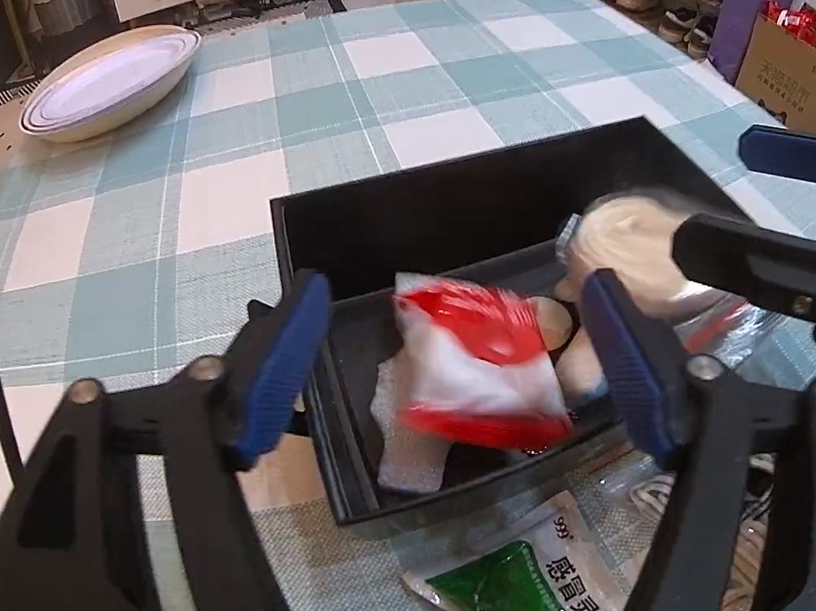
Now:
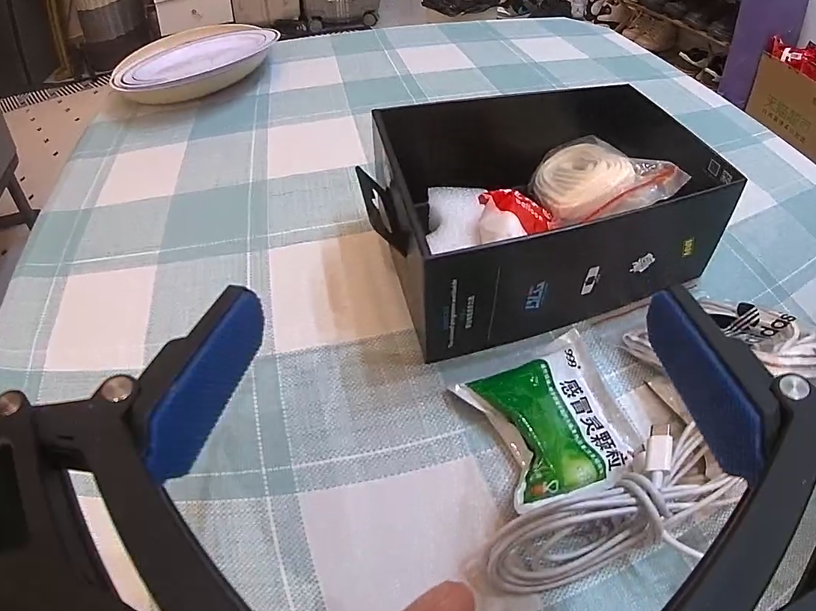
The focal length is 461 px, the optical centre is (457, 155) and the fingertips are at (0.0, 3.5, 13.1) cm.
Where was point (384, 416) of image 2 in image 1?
[331, 603]
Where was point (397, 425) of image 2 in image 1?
out of view
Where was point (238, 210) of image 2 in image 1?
[144, 304]
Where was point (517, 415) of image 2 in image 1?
out of view
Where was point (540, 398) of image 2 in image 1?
[520, 588]
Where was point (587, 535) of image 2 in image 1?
out of view
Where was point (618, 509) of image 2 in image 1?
out of view
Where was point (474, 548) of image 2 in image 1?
out of view
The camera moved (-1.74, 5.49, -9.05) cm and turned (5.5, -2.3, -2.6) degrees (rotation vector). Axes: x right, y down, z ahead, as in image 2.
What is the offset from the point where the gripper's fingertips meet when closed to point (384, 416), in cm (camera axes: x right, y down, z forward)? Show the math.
In image 1: (331, 603)
Lens distortion: too large to triangulate
Depth by eye ≈ 17.8 cm
Right of the camera ≈ -3.2 cm
Down from the camera ≈ 11.5 cm
From the fingertips = (right, down, depth) − fingertips = (-3.2, 11.5, 17.8) − (0.0, 3.5, 13.1) = (-3.2, 8.0, 4.7) cm
If I closed now, would that point be between the fingertips? no
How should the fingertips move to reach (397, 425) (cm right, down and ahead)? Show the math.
In image 1: out of view, so can't triangulate
Depth by eye ≈ 17.5 cm
Right of the camera ≈ -2.6 cm
Down from the camera ≈ 11.8 cm
From the fingertips = (right, down, depth) − fingertips = (-2.6, 11.8, 17.5) − (0.0, 3.5, 13.1) = (-2.6, 8.3, 4.4) cm
If I closed now, would that point be between the fingertips? no
